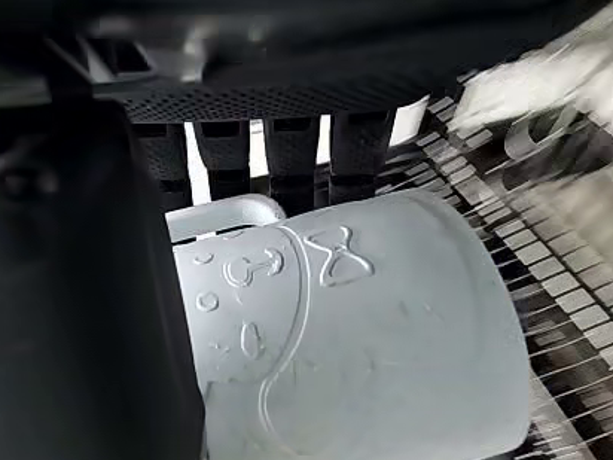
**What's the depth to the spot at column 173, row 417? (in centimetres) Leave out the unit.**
6.1

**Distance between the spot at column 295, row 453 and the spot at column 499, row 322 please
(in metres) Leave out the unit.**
0.051

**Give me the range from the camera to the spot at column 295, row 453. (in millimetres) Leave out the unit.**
87

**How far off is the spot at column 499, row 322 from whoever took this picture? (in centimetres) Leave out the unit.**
10.1

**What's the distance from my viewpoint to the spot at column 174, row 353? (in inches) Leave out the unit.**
2.5

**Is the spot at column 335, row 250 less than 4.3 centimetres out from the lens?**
No.

